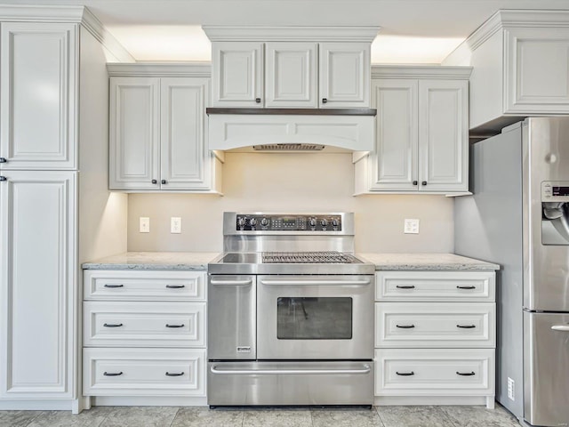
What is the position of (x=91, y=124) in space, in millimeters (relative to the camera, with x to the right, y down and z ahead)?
(-1227, -561, 2291)

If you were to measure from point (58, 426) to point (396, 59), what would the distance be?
3412 mm

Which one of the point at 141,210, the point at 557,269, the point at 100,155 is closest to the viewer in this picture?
the point at 557,269

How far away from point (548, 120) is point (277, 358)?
2.06m

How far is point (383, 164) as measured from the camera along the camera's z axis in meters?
2.53

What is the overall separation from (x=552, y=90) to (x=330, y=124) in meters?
1.36

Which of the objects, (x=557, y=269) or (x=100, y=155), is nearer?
(x=557, y=269)

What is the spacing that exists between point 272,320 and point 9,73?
2.14 metres

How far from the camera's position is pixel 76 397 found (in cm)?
215

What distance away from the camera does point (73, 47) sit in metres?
2.15

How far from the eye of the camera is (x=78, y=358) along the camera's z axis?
2.16m

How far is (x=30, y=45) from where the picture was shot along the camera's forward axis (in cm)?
214

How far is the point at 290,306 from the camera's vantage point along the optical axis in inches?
87.1

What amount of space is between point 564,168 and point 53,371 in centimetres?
313

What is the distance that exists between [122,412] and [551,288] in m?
2.59

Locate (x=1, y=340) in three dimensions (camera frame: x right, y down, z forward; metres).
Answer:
(-1.66, 0.74, 2.12)

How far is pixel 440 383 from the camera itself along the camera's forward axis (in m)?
2.23

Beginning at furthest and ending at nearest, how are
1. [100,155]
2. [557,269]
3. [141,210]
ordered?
[141,210]
[100,155]
[557,269]

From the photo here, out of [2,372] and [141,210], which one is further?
[141,210]

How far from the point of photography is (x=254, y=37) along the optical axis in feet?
7.78

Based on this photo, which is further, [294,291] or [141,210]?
[141,210]

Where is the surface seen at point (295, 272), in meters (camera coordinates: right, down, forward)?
(0.07, 0.36, 2.20)

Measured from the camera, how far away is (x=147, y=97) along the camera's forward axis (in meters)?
2.51
